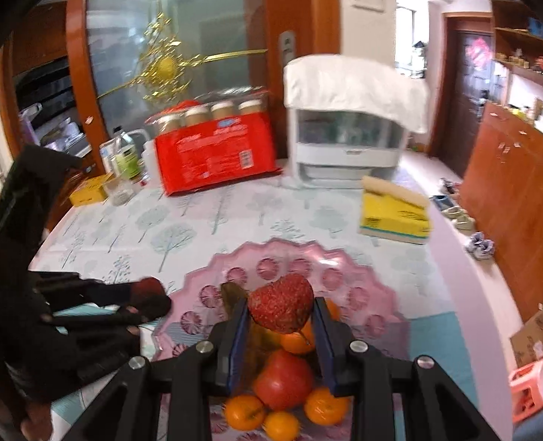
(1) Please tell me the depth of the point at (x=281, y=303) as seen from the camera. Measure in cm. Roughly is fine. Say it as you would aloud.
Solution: Ten centimetres
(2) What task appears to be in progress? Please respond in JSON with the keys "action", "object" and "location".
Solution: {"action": "picking up or placing", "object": "dark red rounded item", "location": "above the fruit dish"}
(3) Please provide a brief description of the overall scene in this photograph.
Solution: A black gripper holds a dark red, rounded item above a pinkish dish containing several pieces of fruit. The dish rests on a table with a patterned covering, along with a red box and a yellow item. Wooden furniture and a row of shoes on the floor are visible in the background.
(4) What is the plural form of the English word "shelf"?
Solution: Shelves
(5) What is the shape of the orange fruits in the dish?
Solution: The orange fruits are round.
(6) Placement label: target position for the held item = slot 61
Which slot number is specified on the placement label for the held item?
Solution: Slot 61
